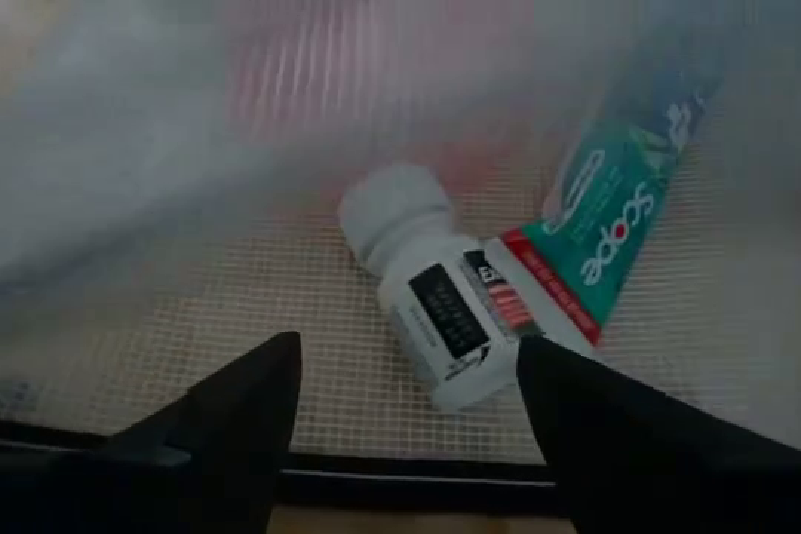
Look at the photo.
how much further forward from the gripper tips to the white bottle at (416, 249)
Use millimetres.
About 50mm along the axis.
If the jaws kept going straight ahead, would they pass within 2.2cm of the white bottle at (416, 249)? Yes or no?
yes
